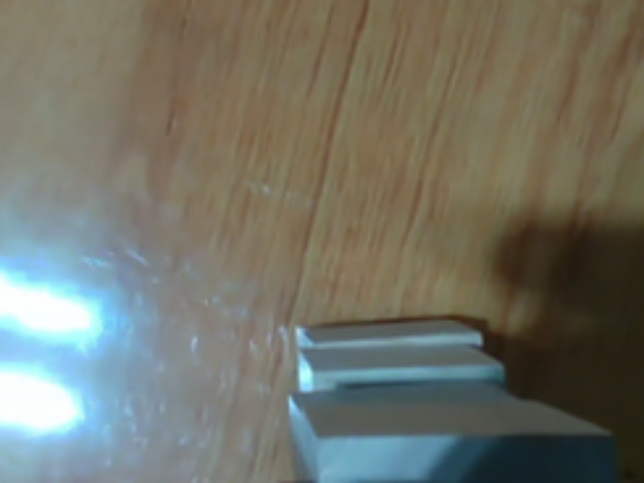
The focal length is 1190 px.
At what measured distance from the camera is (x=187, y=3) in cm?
44.8

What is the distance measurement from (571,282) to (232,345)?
5.12 inches

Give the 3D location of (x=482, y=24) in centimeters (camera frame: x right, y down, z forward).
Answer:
(6.1, -8.3, 45.7)

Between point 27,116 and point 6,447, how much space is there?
0.123m

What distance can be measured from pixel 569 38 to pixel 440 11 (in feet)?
0.165

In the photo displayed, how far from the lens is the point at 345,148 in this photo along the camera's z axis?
45.0cm

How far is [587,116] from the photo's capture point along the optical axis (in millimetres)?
459

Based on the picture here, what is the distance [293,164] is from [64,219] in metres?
0.088

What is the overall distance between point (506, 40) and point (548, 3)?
2.2 cm

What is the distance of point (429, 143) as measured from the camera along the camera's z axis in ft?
1.486

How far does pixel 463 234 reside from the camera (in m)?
0.452

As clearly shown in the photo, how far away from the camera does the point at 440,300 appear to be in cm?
45.0

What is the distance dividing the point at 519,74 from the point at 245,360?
0.151 metres

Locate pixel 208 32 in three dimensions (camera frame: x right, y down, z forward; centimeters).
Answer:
(-4.3, -7.9, 44.8)

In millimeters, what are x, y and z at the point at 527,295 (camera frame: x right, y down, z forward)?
(77, 20, 453)

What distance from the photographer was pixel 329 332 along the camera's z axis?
0.399 metres

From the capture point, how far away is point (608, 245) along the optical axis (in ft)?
1.499

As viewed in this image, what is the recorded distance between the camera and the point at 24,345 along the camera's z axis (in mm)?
435
